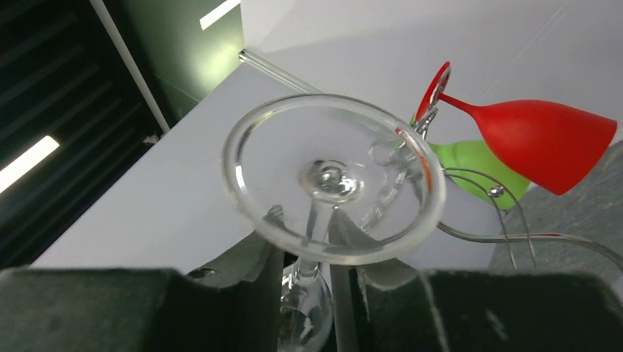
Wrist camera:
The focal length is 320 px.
### Tell me the distance between the camera and the surface at x=34, y=306. I need it in feet.
0.1 ft

### Tell me if the surface at x=36, y=151 is beyond 8 ft from the camera. True or false?
false

### how far is the surface at x=22, y=46 from the surface at x=538, y=15 in real life
I need it in feet.
6.7 ft

### Compute the norm of the vector from the surface at x=39, y=231 to the surface at x=521, y=170. I need it in feet.
8.8 ft

### Can you see whether the surface at x=538, y=15 or the surface at x=22, y=46 is farther from the camera?
the surface at x=22, y=46

### Find out if the surface at x=39, y=231 is farther than 10 ft from the camera
True or false?
false

